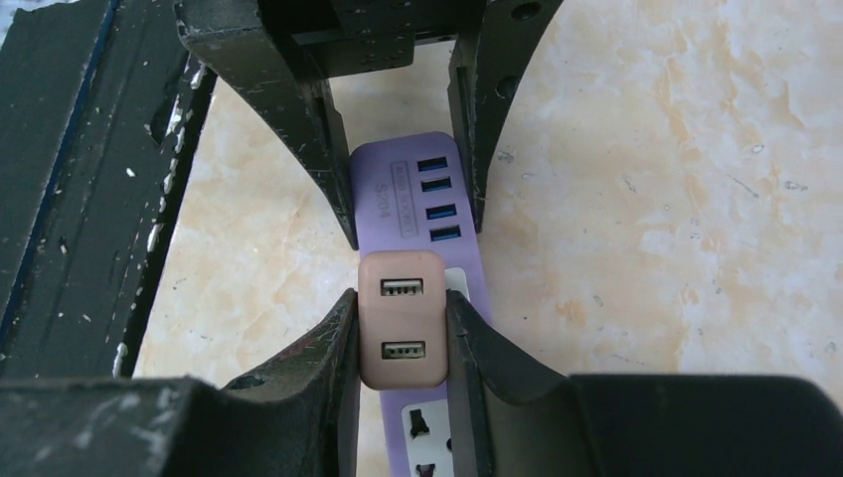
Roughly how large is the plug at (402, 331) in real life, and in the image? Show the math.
True span ≈ 3.8 cm
Endpoints: (400, 252), (404, 388)
Span in the image = √((404 − 400)² + (388 − 252)²) = 136 px
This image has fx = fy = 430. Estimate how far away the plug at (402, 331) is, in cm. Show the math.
Depth = focal length × true span ÷ span in the image = 430 × 3.8 ÷ 136 = 12.0 cm
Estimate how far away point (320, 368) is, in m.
0.082
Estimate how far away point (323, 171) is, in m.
0.162
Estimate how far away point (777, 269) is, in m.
0.207
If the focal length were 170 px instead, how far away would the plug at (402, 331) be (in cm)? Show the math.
Depth = focal length × true span ÷ span in the image = 170 × 3.8 ÷ 136 = 4.8 cm
